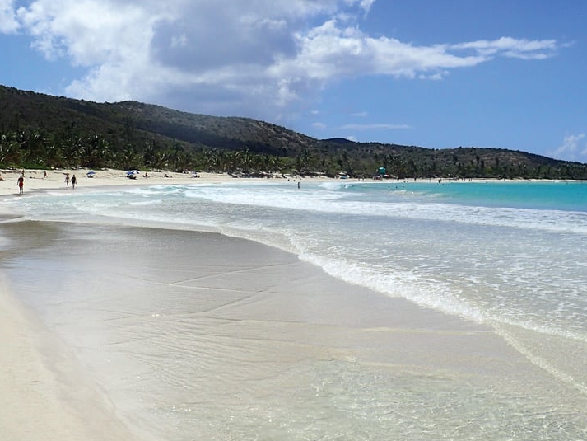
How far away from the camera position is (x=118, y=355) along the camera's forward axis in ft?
20.1

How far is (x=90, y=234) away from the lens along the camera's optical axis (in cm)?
1747

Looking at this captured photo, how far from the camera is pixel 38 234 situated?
56.5 feet

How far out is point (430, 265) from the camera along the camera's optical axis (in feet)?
41.0

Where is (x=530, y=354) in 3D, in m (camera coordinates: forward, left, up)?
(6.54, -2.88, -1.62)

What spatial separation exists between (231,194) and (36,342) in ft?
148

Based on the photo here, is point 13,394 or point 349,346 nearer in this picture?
point 13,394

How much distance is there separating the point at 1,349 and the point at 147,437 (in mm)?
2649

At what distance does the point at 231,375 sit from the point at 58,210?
2502 centimetres

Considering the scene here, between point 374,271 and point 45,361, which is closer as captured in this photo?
point 45,361

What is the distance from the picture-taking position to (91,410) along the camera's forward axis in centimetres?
459

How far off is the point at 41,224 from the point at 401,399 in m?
18.7

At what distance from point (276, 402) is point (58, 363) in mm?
2425

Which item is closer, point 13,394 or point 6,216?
point 13,394

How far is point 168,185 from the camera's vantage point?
77.3m

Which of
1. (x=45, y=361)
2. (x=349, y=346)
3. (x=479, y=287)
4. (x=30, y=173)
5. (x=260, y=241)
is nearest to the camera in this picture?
(x=45, y=361)

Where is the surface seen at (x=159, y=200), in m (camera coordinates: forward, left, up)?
(39.01, 10.05, 1.51)

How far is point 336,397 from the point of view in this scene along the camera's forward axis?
517 centimetres

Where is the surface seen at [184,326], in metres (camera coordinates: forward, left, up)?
(7.42, 1.52, -1.47)

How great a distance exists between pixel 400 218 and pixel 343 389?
815 inches

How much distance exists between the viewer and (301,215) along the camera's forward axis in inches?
1065

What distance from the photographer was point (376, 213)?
93.9 ft

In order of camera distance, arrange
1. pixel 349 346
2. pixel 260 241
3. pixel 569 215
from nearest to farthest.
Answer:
pixel 349 346
pixel 260 241
pixel 569 215
